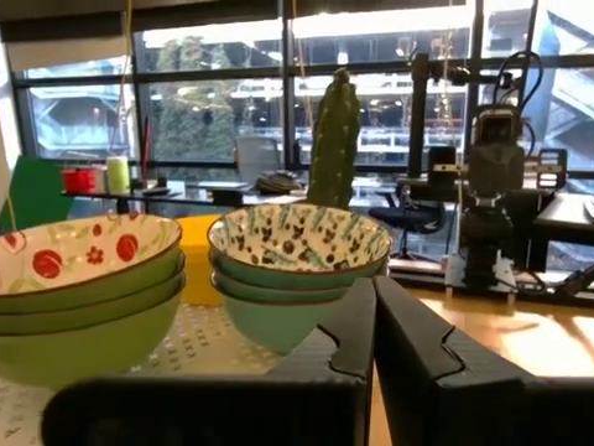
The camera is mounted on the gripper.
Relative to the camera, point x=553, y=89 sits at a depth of 3.07 m.
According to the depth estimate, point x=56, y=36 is 4.45 m from the camera.
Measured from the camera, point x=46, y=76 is 4.56 m away.
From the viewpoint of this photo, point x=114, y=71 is 4.27 m away.
